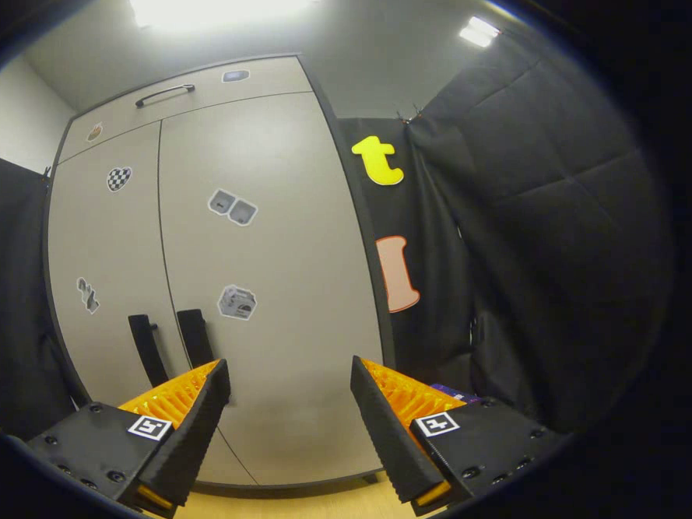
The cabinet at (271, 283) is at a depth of 11.3 inches.
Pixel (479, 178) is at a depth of 30.7 inches.
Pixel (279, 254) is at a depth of 11.4 inches.
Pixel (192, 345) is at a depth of 9.4 inches.
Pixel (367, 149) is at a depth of 39.9 inches.
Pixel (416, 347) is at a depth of 38.2 inches.
